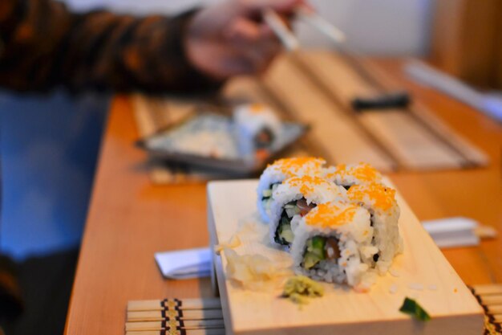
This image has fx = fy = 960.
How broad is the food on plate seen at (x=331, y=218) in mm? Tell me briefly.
82 millimeters
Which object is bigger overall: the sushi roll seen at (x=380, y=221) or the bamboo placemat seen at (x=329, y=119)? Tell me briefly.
The bamboo placemat, in real size.
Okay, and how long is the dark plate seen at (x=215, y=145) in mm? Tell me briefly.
That's around 148 millimeters.
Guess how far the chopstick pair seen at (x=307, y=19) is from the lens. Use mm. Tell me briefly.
Its depth is about 1016 millimeters.
